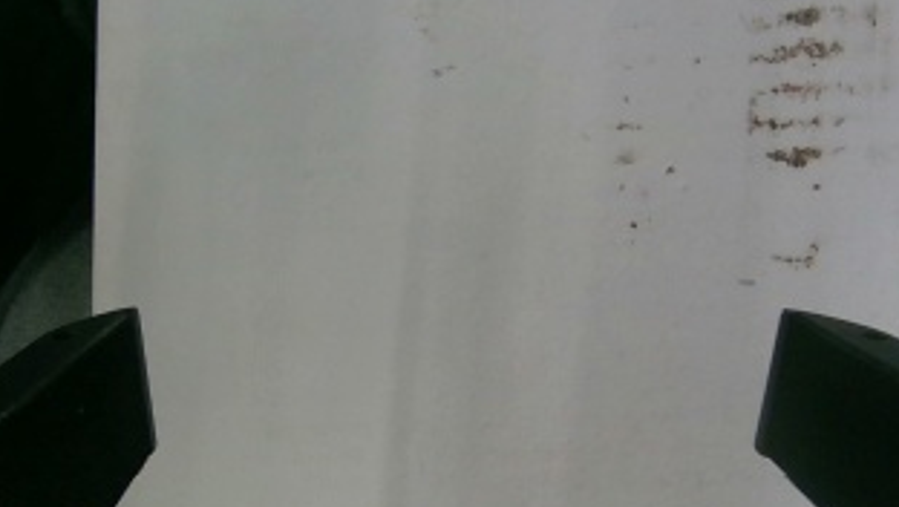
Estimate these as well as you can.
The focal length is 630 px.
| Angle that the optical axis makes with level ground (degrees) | 88 deg |
